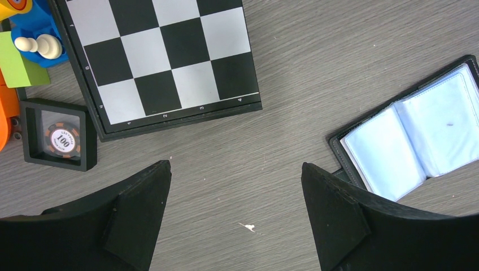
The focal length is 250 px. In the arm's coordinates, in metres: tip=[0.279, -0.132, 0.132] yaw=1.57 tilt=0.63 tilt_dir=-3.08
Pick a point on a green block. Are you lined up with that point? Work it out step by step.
Green block: at (24, 73)
Going straight down, the gripper lands at: (241, 126)
Offset right in the image: about -0.210 m
Offset up in the image: about 0.056 m
Image right, in the arm's axes = (cos(yaw), sin(yaw)) = (cos(1.57), sin(1.57)) = (0.001, 1.000)
Image up, in the arm's axes = (-sin(yaw), cos(yaw)) = (-1.000, 0.001)
Move = offset right * image right + offset up * image up = -0.210 * (0.001, 1.000) + 0.056 * (-1.000, 0.001) = (-0.056, -0.210) m
Goal = tip + move = (0.279, -0.132) + (-0.056, -0.210) = (0.223, -0.342) m
Length of the move = sqrt((-0.056)^2 + (-0.210)^2) = 0.217 m
Lined up (within 0.02 m)? 0.217 >= 0.02, so no
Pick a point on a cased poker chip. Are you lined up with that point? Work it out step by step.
Cased poker chip: at (62, 135)
Going straight down, the gripper lands at: (241, 126)
Offset right in the image: about -0.196 m
Offset up in the image: about -0.010 m
Image right, in the arm's axes = (cos(yaw), sin(yaw)) = (cos(1.57), sin(1.57)) = (0.001, 1.000)
Image up, in the arm's axes = (-sin(yaw), cos(yaw)) = (-1.000, 0.001)
Move = offset right * image right + offset up * image up = -0.196 * (0.001, 1.000) + (-0.010) * (-1.000, 0.001) = (0.010, -0.196) m
Goal = tip + move = (0.279, -0.132) + (0.010, -0.196) = (0.289, -0.328) m
Length of the move = sqrt(0.010^2 + (-0.196)^2) = 0.196 m
Lined up (within 0.02 m)? 0.196 >= 0.02, so no
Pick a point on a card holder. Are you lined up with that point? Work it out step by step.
Card holder: at (348, 173)
Going straight down, the gripper lands at: (241, 126)
Offset right in the image: about 0.118 m
Offset up in the image: about -0.049 m
Image right, in the arm's axes = (cos(yaw), sin(yaw)) = (cos(1.57), sin(1.57)) = (0.001, 1.000)
Image up, in the arm's axes = (-sin(yaw), cos(yaw)) = (-1.000, 0.001)
Move = offset right * image right + offset up * image up = 0.118 * (0.001, 1.000) + (-0.049) * (-1.000, 0.001) = (0.049, 0.118) m
Goal = tip + move = (0.279, -0.132) + (0.049, 0.118) = (0.328, -0.014) m
Length of the move = sqrt(0.049^2 + 0.118^2) = 0.128 m
Lined up (within 0.02 m)? 0.128 >= 0.02, so no
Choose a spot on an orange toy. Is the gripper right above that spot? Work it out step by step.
Orange toy: at (9, 98)
Going straight down, the gripper lands at: (241, 126)
Offset right in the image: about -0.236 m
Offset up in the image: about 0.031 m
Image right, in the arm's axes = (cos(yaw), sin(yaw)) = (cos(1.57), sin(1.57)) = (0.001, 1.000)
Image up, in the arm's axes = (-sin(yaw), cos(yaw)) = (-1.000, 0.001)
Move = offset right * image right + offset up * image up = -0.236 * (0.001, 1.000) + 0.031 * (-1.000, 0.001) = (-0.031, -0.236) m
Goal = tip + move = (0.279, -0.132) + (-0.031, -0.236) = (0.248, -0.368) m
Length of the move = sqrt((-0.031)^2 + (-0.236)^2) = 0.238 m
Lined up (within 0.02 m)? 0.238 >= 0.02, so no
